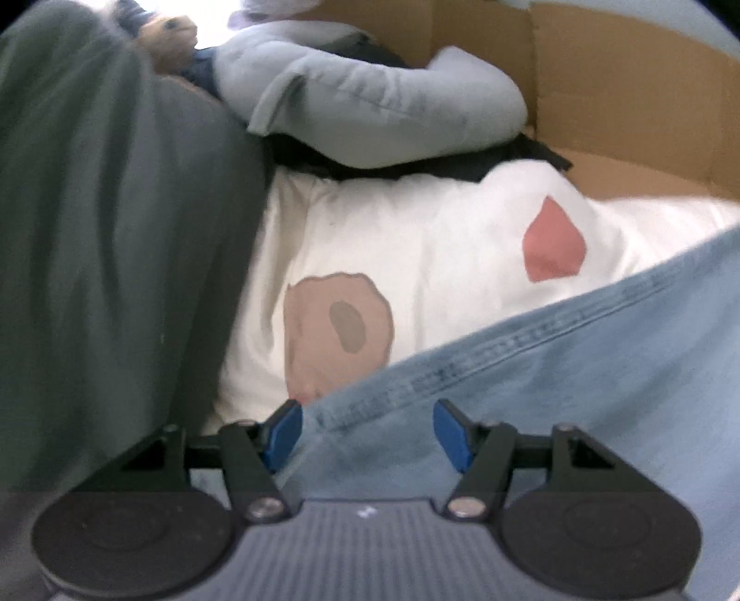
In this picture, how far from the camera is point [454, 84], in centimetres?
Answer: 24.5 cm.
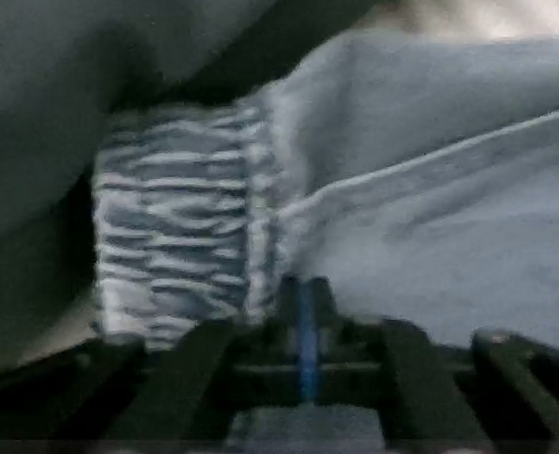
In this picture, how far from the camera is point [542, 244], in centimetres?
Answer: 15.4 cm.
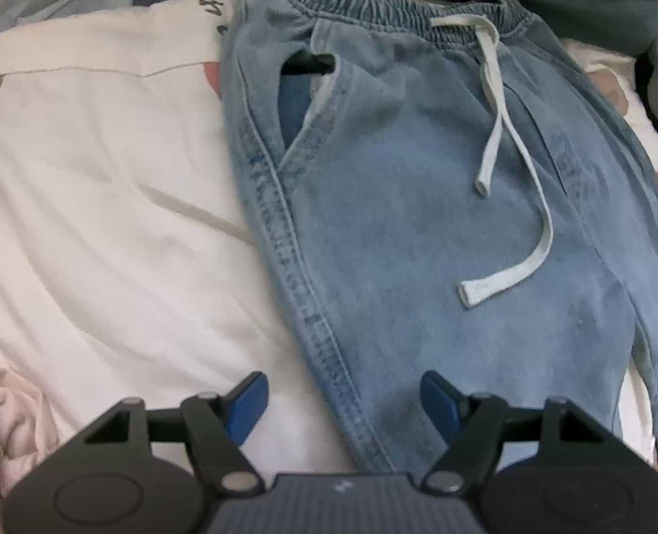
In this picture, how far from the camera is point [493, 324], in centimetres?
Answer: 20.1 cm.
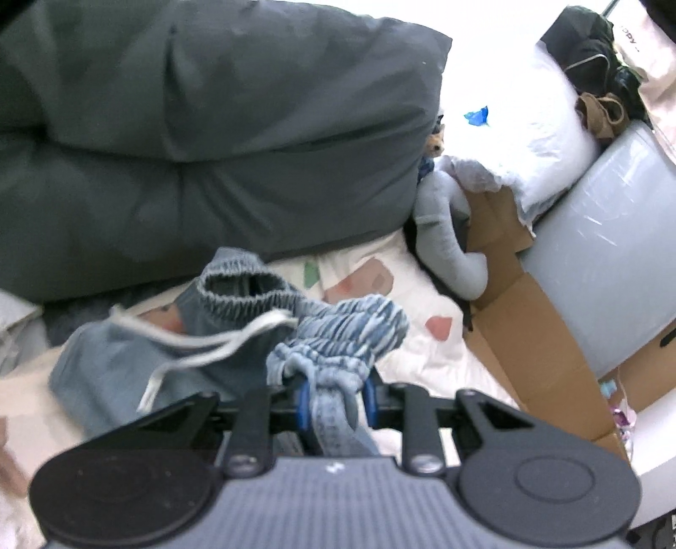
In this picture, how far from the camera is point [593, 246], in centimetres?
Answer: 59.6 cm.
